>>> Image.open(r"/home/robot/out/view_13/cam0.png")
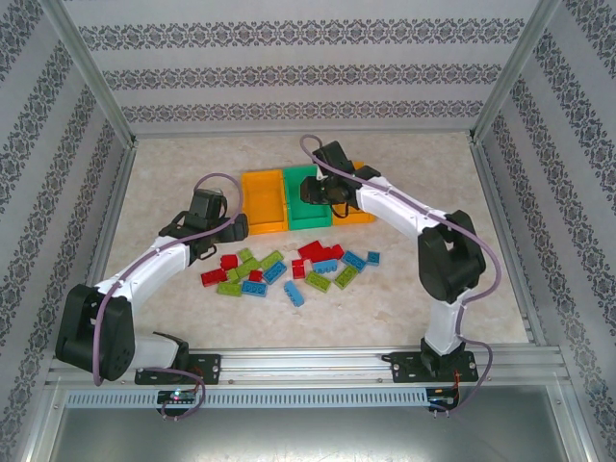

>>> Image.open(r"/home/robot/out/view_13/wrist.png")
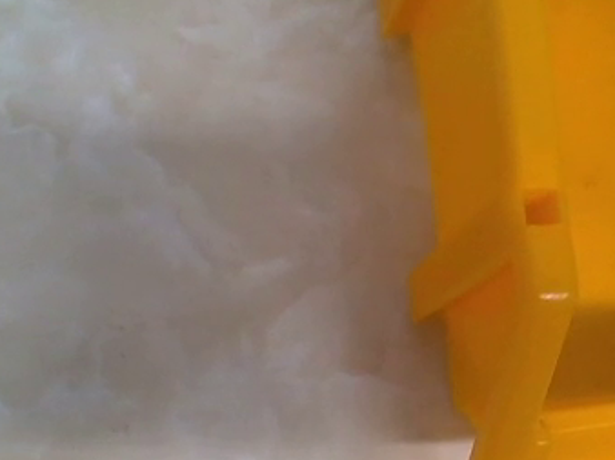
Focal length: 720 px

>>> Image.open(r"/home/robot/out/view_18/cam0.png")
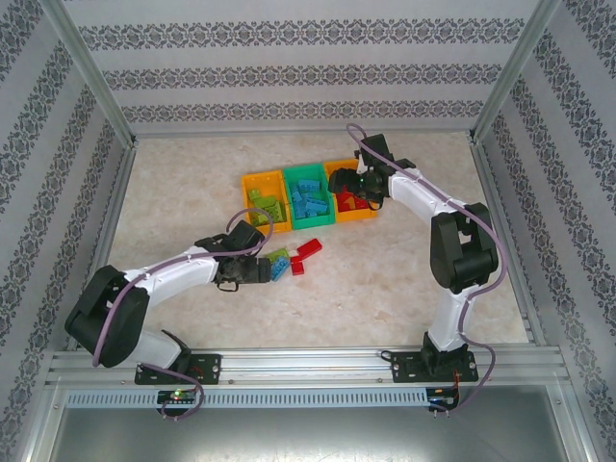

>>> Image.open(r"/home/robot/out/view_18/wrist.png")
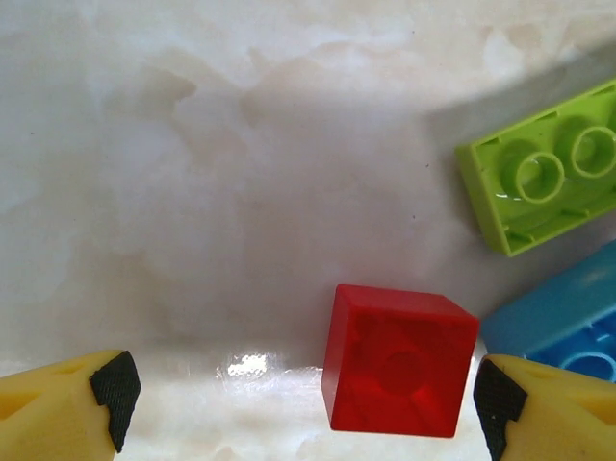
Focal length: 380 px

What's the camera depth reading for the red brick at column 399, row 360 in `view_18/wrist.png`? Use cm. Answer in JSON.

{"answer_cm": 9.4}

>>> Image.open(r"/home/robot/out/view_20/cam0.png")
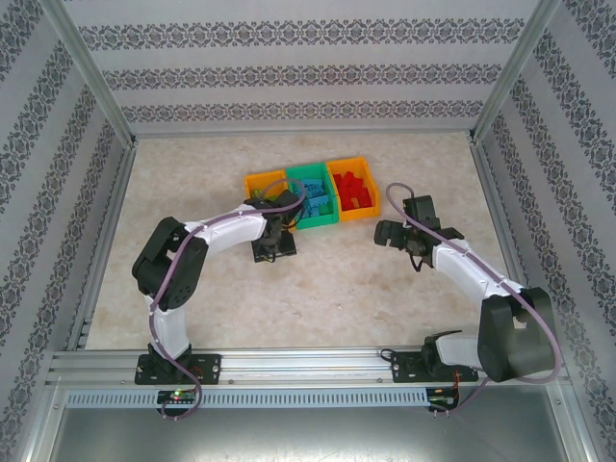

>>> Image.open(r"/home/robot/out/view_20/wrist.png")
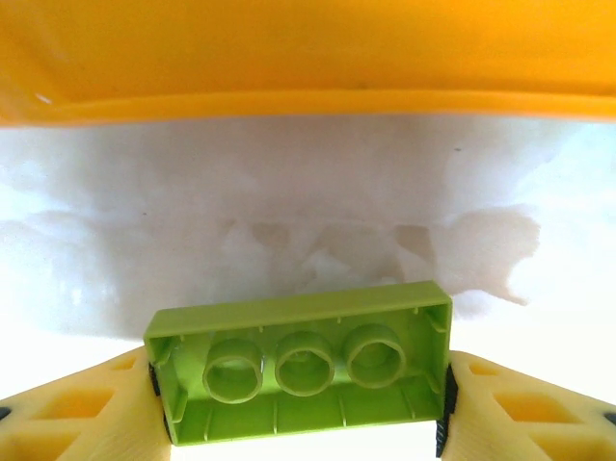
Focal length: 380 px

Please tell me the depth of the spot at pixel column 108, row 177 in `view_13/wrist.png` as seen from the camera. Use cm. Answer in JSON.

{"answer_cm": 20.6}

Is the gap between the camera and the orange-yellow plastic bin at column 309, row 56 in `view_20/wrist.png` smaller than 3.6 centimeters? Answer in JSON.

{"answer": false}

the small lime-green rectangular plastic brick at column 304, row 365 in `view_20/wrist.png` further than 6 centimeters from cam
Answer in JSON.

{"answer": true}

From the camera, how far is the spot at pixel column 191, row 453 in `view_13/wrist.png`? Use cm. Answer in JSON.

{"answer_cm": 18.4}

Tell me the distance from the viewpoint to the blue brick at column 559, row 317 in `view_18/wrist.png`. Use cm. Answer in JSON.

{"answer_cm": 9.3}

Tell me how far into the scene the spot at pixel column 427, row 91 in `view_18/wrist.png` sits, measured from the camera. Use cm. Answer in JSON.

{"answer_cm": 10.3}

